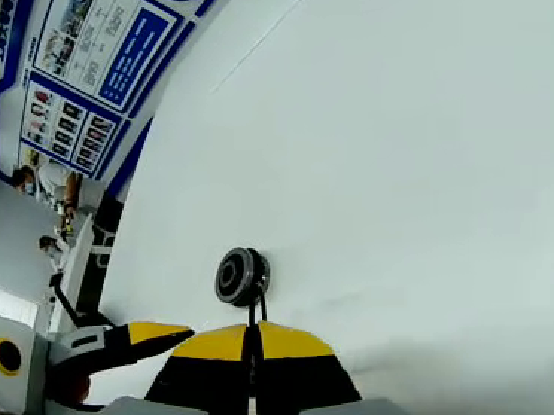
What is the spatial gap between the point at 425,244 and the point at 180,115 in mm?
630

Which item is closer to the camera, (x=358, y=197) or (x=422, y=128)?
(x=422, y=128)

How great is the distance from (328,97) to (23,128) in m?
3.791

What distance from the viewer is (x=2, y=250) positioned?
9.975 feet

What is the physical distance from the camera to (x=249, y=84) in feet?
1.315

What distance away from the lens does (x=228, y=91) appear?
1.507 feet

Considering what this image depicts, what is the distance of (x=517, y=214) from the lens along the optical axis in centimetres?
10.4

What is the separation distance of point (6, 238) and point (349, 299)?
15.611ft

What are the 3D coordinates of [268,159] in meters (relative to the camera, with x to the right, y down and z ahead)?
(-0.007, -0.043, 0.282)

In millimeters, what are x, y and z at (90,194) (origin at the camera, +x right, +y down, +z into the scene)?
(-1465, -77, 2174)

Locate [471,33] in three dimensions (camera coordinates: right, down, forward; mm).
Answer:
(123, -102, 145)

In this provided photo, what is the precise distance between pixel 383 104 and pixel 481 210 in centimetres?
10.2

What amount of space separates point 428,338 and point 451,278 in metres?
0.027

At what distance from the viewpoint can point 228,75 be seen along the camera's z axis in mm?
493

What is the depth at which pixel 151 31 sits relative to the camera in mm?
1971

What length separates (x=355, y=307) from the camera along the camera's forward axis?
0.508ft

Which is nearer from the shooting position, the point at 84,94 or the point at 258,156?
the point at 258,156

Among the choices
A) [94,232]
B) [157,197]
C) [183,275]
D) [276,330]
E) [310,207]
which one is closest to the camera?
[276,330]

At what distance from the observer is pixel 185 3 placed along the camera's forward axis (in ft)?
5.991

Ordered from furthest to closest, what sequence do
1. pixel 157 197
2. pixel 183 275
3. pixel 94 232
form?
1. pixel 94 232
2. pixel 157 197
3. pixel 183 275

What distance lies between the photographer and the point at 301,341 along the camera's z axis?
0.095 metres

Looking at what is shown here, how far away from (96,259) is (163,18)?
1837 mm
